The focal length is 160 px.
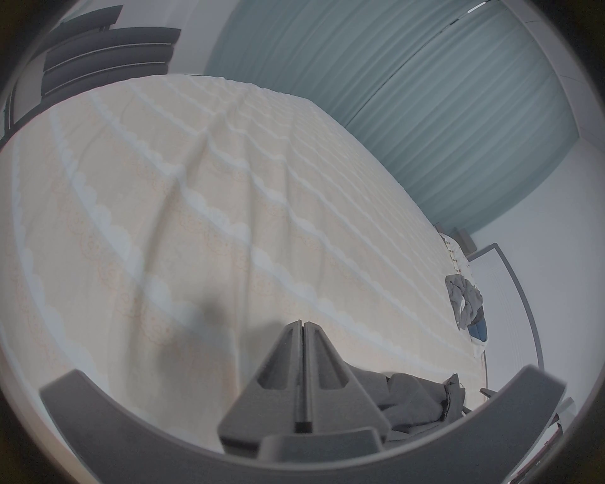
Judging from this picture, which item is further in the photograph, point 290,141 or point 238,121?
point 290,141

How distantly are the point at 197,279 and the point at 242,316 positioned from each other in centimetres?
4.2

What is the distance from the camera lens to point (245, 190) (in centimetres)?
16.4

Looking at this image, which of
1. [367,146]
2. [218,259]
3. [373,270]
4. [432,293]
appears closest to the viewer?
[218,259]

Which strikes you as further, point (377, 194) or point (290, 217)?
point (377, 194)

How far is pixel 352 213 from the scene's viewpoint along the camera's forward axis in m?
0.287

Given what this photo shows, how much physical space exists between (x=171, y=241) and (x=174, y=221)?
18 mm

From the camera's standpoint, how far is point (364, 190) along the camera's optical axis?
1.307 ft

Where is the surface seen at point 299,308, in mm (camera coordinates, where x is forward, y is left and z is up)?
(139, 2, -59)

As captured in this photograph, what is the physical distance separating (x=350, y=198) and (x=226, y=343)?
1.024ft

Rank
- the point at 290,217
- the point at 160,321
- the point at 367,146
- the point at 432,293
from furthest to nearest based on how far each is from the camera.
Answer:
the point at 367,146 → the point at 432,293 → the point at 290,217 → the point at 160,321

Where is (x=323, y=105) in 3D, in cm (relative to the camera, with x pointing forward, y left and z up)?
(107.9, -17.5, 111.4)

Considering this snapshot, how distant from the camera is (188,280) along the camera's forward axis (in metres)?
0.099

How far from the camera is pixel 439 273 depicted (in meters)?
0.513

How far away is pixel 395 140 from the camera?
107.4 cm

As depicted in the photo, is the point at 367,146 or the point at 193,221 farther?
the point at 367,146

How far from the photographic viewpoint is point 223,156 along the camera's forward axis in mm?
176

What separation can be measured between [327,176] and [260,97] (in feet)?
1.208

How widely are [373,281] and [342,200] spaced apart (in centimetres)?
15.2

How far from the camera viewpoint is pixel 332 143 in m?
0.478

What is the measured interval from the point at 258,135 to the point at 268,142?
2.3 centimetres

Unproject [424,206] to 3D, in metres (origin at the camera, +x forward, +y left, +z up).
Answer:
(1.350, -1.205, 0.352)

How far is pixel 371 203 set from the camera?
0.380 m
